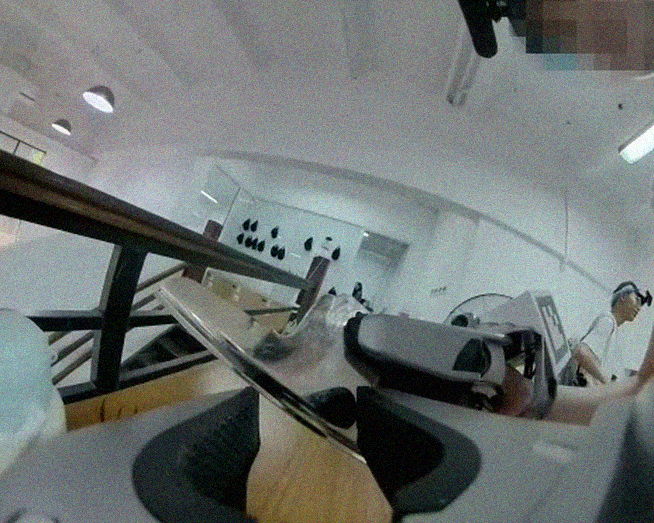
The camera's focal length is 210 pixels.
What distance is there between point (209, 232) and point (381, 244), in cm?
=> 322 cm
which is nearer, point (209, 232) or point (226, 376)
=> point (226, 376)
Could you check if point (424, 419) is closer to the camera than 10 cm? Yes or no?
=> yes
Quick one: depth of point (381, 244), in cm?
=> 434 cm
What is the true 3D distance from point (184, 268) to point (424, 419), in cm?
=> 260 cm
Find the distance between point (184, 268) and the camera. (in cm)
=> 209 cm
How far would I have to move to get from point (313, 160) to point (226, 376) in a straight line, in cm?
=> 211 cm
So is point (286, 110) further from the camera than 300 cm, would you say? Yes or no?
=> no
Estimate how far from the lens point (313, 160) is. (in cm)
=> 208 cm
